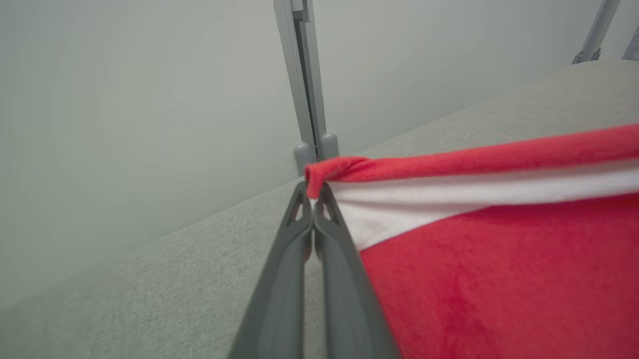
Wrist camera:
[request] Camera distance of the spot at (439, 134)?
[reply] 12.1 inches
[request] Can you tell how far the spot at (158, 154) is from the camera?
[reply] 16.5 inches
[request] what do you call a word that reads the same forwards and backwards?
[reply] it's called a palindrome, like "level".
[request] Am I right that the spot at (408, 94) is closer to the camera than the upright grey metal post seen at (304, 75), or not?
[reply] no
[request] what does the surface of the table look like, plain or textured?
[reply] it's a greyish surface with a fine speckled texture.
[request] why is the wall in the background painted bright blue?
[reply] the wall isn't bright blue, it's a plain pale grey.
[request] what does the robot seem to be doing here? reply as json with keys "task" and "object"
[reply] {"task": "holding or folding fabric by its edge", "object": "cloth"}
